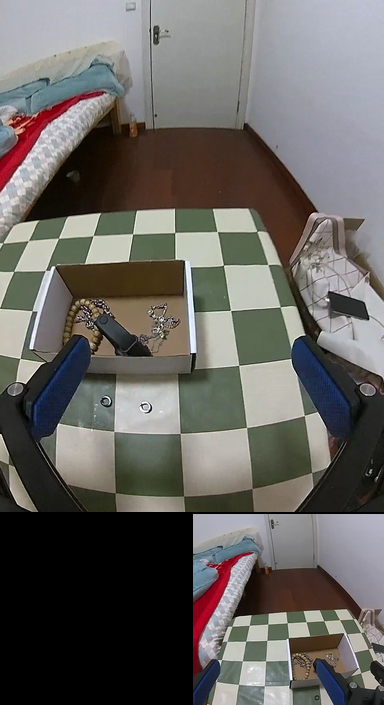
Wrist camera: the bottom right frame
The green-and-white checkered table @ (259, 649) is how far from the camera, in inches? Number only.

14.1

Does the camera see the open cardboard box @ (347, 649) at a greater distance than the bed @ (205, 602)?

no

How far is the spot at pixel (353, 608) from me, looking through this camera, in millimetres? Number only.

1278

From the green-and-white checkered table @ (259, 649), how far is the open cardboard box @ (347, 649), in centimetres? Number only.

27.6

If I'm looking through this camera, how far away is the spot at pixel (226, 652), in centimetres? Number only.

33.8

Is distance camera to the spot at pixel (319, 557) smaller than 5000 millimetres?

yes

